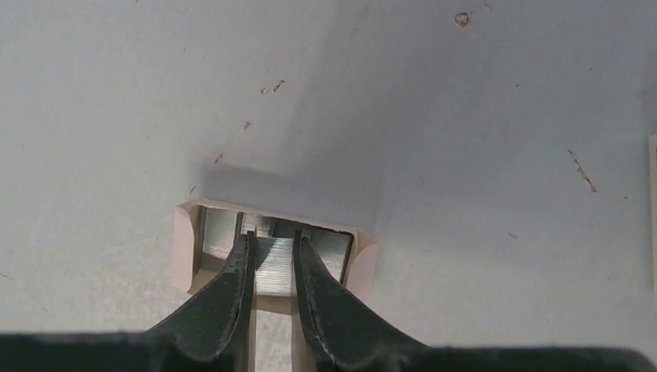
Prompt: What's the 3D distance point (640,20) to point (589,56)?
Response: 15 mm

Prompt: If I drew a straight line from point (107,208) to point (567,283), how long would it be?
Response: 158 mm

Prompt: Could you check which is nearer to the camera, point (107,208) or point (361,326)?
Response: Point (361,326)

Prompt: the camera and point (470,83) less than 80 mm apart? Reply YES or NO.
Response: NO

Prompt: which one closer to camera, point (589,56) or point (410,275)?
Response: Point (589,56)

Prompt: Let me know the depth of point (567,283).
Response: 155 mm

Prompt: i need the depth for point (640,20)
Response: 135 mm

